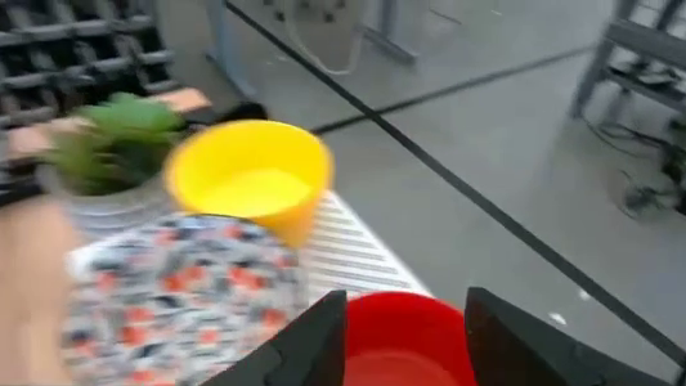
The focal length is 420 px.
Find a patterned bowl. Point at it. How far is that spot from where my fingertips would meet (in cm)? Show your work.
Where the fingertips would meet: pixel (404, 306), depth ≈ 10.9 cm
Patterned bowl: pixel (189, 291), depth ≈ 26.9 cm
Forward = object depth - fingertip depth = 26.9 - 10.9 = 16.0 cm
Right of the fingertips ≈ -12.3 cm
Down from the fingertips ≈ 1.8 cm
Distance = √(forward² + right² + down²) = √(16.0² + (-12.3)² + 1.8²) = 20.3 cm
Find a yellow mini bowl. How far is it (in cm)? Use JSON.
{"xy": [250, 167], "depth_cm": 36.7}
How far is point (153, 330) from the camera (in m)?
0.244
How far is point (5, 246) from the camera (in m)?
0.495
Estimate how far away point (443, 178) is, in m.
1.998
